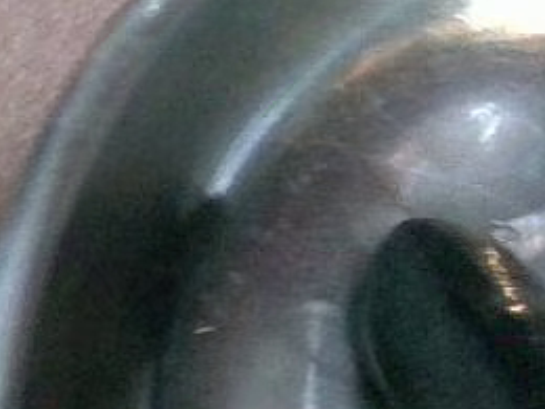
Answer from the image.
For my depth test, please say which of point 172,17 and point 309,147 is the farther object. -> Point 309,147
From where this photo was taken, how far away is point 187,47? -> 0.092 m
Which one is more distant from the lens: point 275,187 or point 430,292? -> Point 275,187
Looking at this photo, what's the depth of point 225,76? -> 0.102 m
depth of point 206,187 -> 0.105 m
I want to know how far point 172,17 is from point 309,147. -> 0.033 m
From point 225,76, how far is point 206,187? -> 0.014 m
